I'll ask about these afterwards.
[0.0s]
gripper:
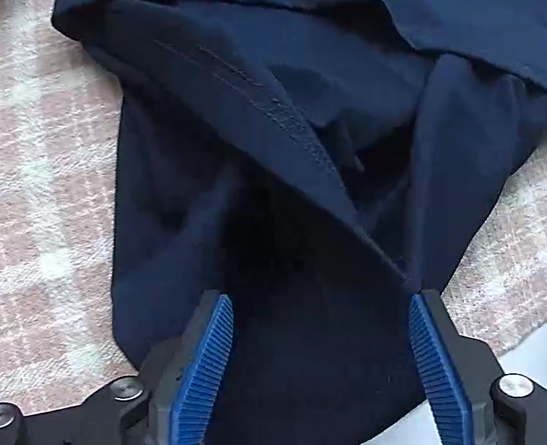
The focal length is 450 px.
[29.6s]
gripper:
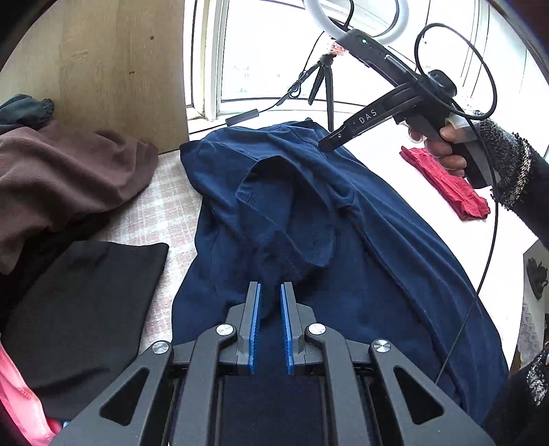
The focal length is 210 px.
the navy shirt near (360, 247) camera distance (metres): 0.191
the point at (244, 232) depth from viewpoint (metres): 0.171
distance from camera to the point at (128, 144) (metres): 0.204
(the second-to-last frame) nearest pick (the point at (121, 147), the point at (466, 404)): point at (466, 404)
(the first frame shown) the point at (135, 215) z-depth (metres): 0.165
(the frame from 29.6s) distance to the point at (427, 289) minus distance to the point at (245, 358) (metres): 0.095
